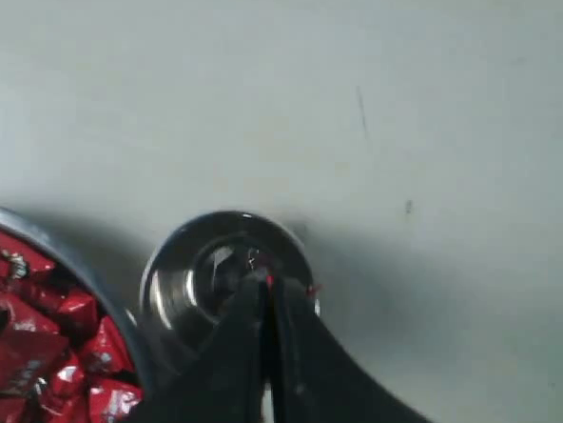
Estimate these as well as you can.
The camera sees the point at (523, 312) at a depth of 26.0 cm.
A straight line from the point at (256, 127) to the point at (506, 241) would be 15.0 cm long.
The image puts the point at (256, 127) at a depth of 25.7 cm.
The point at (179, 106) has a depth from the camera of 25.5 cm.
